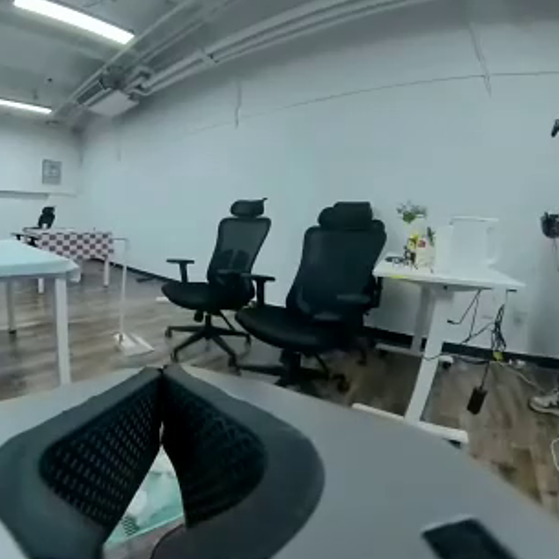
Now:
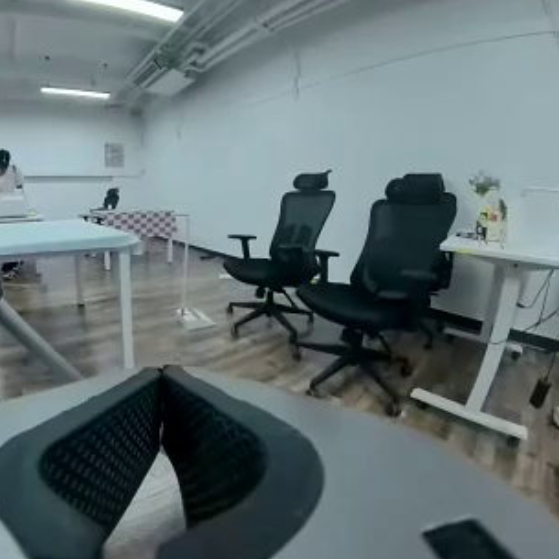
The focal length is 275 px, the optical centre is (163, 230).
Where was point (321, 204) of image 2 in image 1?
[257, 230]
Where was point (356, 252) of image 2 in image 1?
[291, 276]
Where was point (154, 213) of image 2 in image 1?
[91, 234]
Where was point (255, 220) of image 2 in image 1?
[189, 245]
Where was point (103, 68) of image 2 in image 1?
[47, 83]
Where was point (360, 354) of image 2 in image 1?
[298, 374]
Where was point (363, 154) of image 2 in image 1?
[297, 182]
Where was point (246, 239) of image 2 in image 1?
[184, 263]
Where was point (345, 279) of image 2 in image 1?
[281, 302]
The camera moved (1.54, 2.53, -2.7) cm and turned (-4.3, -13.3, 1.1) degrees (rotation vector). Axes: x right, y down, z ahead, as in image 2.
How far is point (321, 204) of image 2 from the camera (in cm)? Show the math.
Same point in image 1: (257, 230)
Lens distortion: too large to triangulate
Depth ~ 178.0 cm
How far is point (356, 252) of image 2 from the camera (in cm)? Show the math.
Same point in image 1: (291, 276)
Lens distortion: too large to triangulate
Depth ~ 229.1 cm
